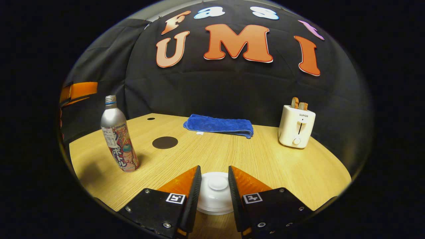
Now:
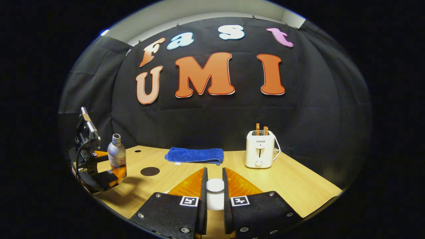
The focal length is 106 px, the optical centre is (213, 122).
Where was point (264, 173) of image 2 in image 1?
[298, 154]
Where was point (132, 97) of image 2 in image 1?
[150, 62]
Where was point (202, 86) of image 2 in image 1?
[236, 51]
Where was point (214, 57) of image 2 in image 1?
[250, 28]
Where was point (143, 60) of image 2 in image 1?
[166, 29]
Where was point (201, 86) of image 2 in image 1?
[235, 50]
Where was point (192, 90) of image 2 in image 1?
[225, 53]
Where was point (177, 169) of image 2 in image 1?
[200, 140]
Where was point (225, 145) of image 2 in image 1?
[253, 119]
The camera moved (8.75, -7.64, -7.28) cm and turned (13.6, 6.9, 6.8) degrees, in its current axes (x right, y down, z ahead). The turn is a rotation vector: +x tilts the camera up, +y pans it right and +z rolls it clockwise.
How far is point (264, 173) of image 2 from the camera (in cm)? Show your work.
Match in image 1: (298, 154)
Lens distortion: too large to triangulate
Depth by eye ≈ 34.5 cm
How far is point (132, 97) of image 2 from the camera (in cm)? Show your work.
Match in image 1: (150, 62)
Lens distortion: too large to triangulate
Depth by eye ≈ 71.3 cm
